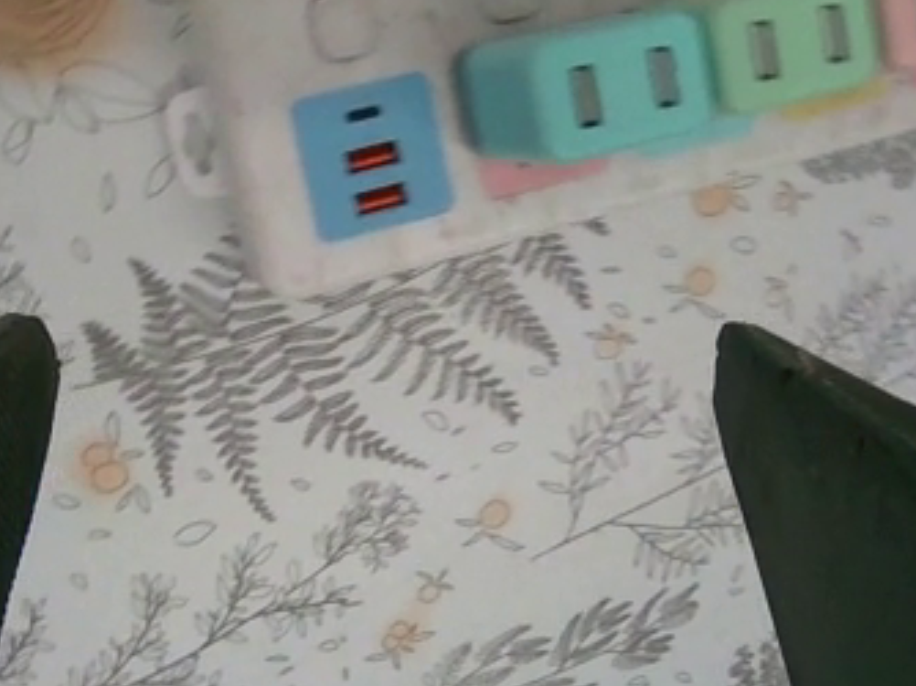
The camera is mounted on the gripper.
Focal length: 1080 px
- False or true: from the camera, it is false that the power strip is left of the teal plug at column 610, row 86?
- False
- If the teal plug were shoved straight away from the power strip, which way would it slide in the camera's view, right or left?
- Right
